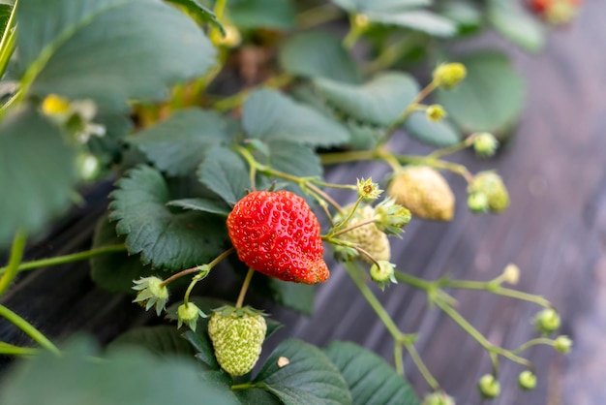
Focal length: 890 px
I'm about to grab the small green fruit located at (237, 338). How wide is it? 1.8 cm
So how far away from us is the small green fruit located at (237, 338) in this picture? 30.1 cm
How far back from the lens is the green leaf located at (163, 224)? 31.8 cm
